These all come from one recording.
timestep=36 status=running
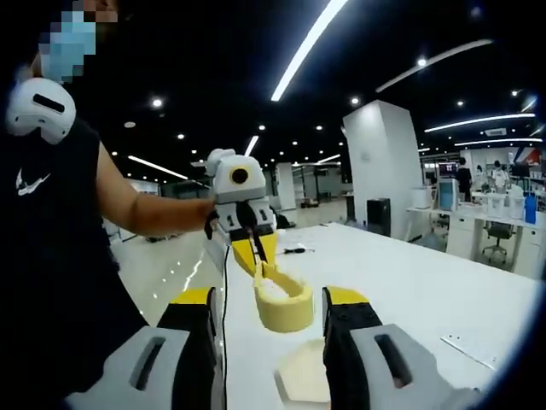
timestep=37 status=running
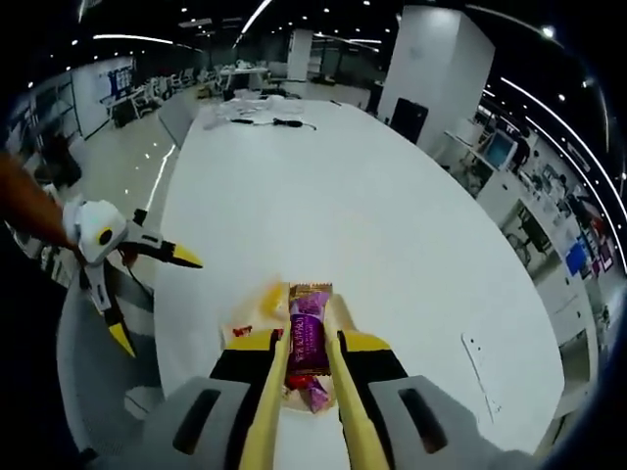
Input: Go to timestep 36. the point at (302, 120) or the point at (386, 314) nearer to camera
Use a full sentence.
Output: For the point at (302, 120) versus the point at (386, 314), closer to the camera is the point at (386, 314).
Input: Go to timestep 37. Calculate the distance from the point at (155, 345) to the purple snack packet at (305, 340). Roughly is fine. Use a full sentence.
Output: A string stretched from the point at (155, 345) to the purple snack packet at (305, 340) would measure 1 ft.
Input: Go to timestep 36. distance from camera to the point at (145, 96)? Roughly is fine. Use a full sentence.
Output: Judging by eye, the point at (145, 96) is 6 ft from the camera.
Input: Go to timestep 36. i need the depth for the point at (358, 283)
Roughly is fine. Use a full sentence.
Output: Relative to the camera, the point at (358, 283) sits at a depth of 2 ft.
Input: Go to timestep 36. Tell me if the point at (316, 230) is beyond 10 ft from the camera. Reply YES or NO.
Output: NO
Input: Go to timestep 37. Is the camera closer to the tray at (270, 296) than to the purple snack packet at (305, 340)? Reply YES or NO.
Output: NO
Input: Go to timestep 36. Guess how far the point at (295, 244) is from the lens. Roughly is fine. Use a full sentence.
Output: The point at (295, 244) lies at roughly 4 ft from the camera.
